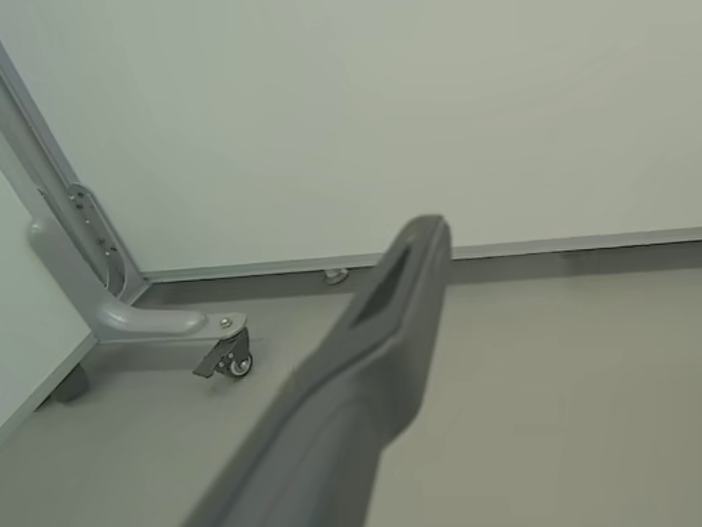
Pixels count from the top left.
Operator: Point (278, 119) vs point (459, 475), which is nearer the lens?
a) point (459, 475) b) point (278, 119)
Robot: a)
Operator: Is point (126, 382) nearer the camera than point (494, 162) is?
a) No b) Yes
Robot: a)
Operator: Less than 0.4 metres from the camera: is that where point (593, 148) is?
a) No b) Yes
Robot: a)
Operator: What's the distance to point (449, 457) from the camera position?
a) 0.743 metres b) 0.367 metres
Robot: a)
Operator: Give me the range from the camera to point (234, 39).
a) 0.839 metres b) 1.327 metres
Robot: a)
Operator: How much is the distance from point (278, 119) to point (494, 162)?
a) 1.035 metres b) 0.429 metres c) 0.276 metres d) 0.666 metres
Robot: c)
Operator: Tell me how far it is between point (234, 39) and point (126, 382).
a) 0.317 metres b) 0.509 metres
Robot: b)
